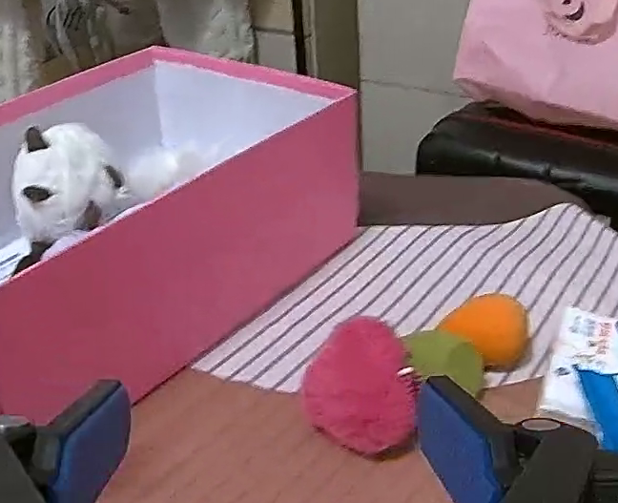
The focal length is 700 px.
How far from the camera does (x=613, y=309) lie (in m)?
0.427

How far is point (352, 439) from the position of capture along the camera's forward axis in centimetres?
33.1

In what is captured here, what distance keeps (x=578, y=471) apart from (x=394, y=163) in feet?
4.041

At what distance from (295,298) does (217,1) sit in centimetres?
106.9

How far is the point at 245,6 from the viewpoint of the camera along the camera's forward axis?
1410 millimetres

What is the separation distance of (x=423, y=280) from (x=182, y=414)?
0.185m

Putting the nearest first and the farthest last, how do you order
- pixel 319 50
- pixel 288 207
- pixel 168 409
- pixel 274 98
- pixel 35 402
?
pixel 35 402 → pixel 168 409 → pixel 288 207 → pixel 274 98 → pixel 319 50

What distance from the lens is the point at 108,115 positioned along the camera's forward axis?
1.792 ft

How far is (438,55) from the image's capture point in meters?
1.141

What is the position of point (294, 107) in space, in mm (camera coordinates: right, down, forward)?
(-10, -99, 483)

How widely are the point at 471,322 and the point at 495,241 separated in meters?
0.138

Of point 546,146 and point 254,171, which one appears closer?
point 254,171

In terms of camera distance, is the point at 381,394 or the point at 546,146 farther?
the point at 546,146

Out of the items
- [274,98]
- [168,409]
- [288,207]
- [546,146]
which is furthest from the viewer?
[546,146]

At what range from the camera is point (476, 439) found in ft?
0.353

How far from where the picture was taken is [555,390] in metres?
0.343

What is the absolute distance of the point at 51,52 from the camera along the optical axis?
1574mm

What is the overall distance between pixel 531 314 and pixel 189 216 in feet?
0.719

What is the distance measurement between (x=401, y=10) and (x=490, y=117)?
0.265 meters

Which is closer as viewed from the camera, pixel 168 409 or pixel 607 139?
pixel 168 409

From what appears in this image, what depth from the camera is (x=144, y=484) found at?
328 millimetres

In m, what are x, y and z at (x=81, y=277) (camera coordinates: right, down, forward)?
(-0.105, 0.012, 0.318)

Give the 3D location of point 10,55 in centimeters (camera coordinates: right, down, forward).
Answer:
(-51.4, -33.7, 111.4)
